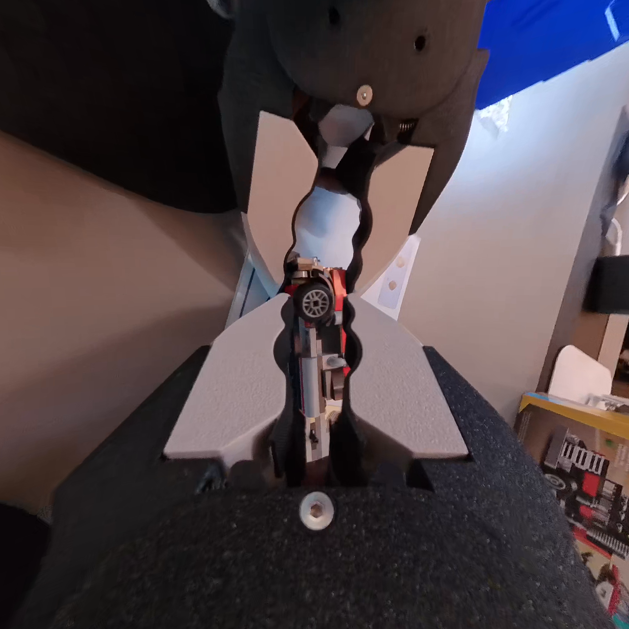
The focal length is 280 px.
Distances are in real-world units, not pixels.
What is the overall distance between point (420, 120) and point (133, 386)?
0.609 feet

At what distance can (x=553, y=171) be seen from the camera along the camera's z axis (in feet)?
1.008

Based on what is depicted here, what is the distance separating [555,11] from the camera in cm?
16.6

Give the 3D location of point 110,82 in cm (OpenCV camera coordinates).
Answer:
(-8.9, -10.1, 12.7)

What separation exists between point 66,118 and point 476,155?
0.291 metres

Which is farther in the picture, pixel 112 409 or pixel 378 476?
pixel 112 409

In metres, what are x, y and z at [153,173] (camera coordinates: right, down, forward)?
(-0.078, -0.069, 0.141)

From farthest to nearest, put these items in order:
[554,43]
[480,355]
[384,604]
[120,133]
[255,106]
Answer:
[480,355] > [554,43] > [120,133] > [255,106] > [384,604]

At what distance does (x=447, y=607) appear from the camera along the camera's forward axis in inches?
1.55

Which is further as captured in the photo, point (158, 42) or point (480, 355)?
point (480, 355)

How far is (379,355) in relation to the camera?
90 millimetres

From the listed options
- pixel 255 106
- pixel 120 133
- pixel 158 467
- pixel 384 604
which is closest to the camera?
pixel 384 604

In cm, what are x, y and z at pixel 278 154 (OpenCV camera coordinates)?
(-1.5, -6.5, 11.6)

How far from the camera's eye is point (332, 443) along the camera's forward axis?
181mm

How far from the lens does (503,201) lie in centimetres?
27.5

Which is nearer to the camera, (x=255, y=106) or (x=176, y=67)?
(x=255, y=106)

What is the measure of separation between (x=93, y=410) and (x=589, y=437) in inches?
15.09

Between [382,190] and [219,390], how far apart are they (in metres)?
0.109

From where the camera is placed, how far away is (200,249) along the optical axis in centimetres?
16.3

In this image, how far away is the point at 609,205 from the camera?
36.3 centimetres

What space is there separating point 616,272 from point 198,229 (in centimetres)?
48.3

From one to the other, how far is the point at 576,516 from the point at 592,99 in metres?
0.458

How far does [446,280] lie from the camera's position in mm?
248
